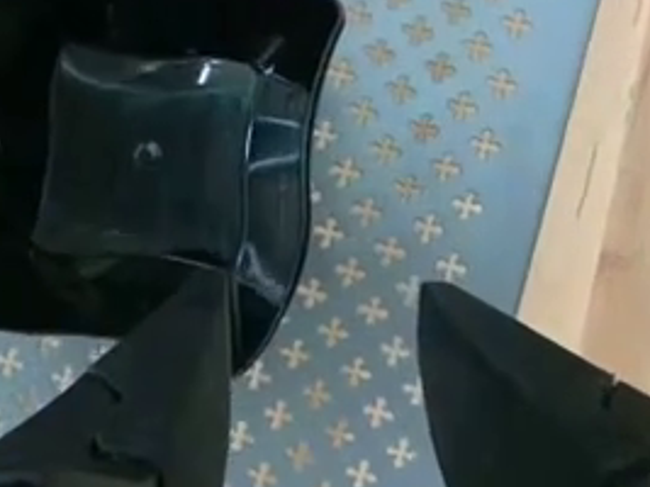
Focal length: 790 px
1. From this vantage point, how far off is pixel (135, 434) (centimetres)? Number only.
6.6
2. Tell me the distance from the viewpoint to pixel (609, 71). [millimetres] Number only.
394
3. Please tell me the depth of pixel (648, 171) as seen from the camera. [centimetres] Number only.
40.2
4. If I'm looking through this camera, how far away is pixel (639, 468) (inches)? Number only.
2.5
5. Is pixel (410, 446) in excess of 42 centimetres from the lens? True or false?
False.
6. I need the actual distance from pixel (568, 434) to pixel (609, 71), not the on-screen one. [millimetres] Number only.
360
